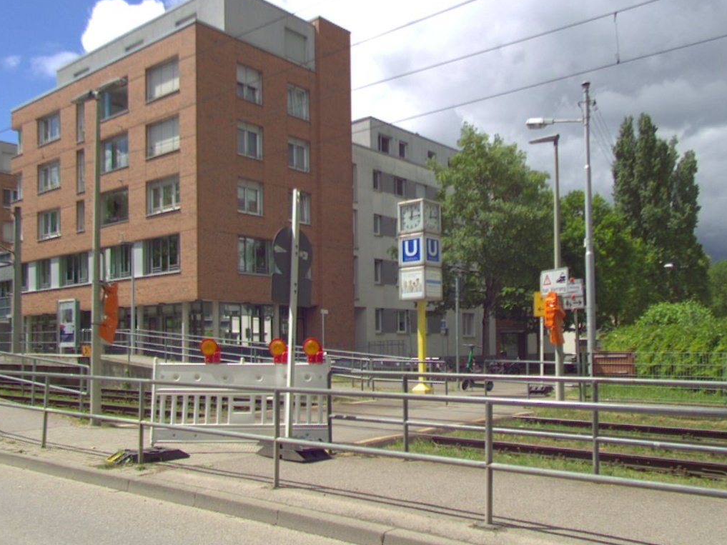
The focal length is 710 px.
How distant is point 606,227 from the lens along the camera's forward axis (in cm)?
5315

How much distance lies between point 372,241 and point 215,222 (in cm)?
1353

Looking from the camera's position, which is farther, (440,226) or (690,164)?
(690,164)

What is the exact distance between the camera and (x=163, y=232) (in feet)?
112

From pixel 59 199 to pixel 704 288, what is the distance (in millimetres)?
66336

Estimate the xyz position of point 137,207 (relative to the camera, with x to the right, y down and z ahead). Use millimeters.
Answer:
(-11332, -3155, 35588)

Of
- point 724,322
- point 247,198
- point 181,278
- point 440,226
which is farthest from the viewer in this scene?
point 247,198

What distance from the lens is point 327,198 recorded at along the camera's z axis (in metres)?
39.5

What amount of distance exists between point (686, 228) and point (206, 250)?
60.5 metres

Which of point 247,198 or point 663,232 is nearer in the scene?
point 247,198

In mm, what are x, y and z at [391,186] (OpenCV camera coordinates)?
(1754, -5405, 46681)

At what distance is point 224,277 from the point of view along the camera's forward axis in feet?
110

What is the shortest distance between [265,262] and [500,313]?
19375mm

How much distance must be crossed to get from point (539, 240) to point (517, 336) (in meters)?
21.1

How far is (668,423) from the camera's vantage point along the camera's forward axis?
1199 cm

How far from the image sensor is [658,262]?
7014 cm

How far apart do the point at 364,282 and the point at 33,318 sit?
2098 cm

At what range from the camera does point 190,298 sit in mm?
32524

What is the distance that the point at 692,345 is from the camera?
16095 millimetres

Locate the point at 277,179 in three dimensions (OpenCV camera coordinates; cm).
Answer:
(-443, -461, 3689)

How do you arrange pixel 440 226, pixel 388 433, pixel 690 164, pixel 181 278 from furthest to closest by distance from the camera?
pixel 690 164 > pixel 181 278 > pixel 440 226 > pixel 388 433

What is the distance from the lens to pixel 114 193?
37486 millimetres

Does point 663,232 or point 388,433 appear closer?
point 388,433
